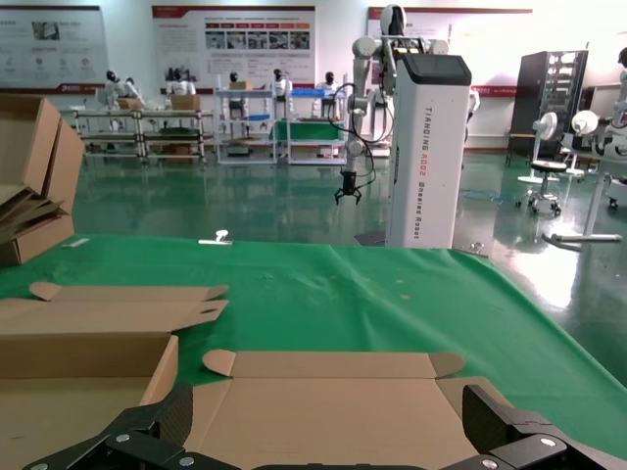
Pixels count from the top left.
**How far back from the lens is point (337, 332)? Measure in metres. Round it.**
roughly 0.5 meters

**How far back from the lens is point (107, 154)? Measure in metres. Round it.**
roughly 5.8 meters

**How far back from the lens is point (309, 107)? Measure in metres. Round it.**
roughly 5.6 meters

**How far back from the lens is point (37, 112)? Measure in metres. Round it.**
roughly 0.7 meters

